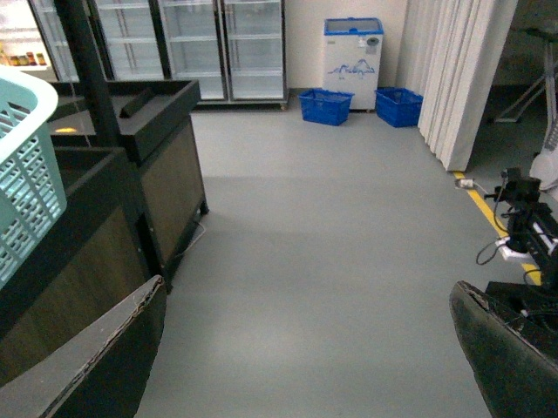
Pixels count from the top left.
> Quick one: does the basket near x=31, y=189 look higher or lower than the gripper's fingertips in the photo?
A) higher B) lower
A
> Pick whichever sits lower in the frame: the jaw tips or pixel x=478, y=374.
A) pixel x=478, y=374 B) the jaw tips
A
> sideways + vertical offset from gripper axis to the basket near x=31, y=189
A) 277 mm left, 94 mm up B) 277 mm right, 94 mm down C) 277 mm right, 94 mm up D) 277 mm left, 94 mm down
D
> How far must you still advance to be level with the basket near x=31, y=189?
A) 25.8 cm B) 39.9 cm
A
